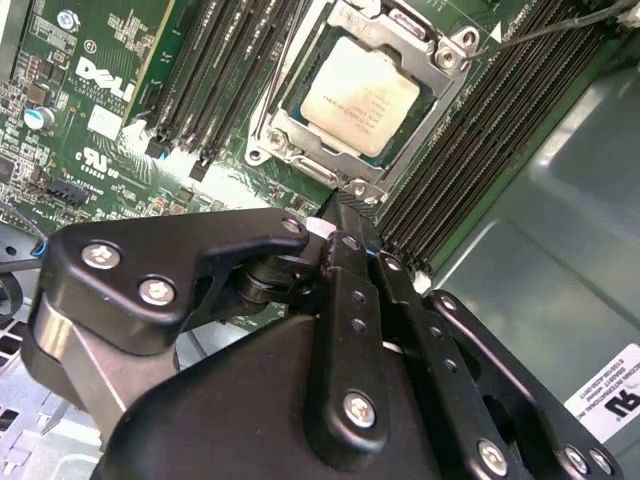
depth reading for the socket @ [285, 134] (inches): 7.3
sensor-to-pixel [614, 335] distance (inches): 5.0
pixel [70, 38] camera distance (inches): 6.6
larger camera distance pixel [570, 132] or pixel [44, 377]: pixel [570, 132]
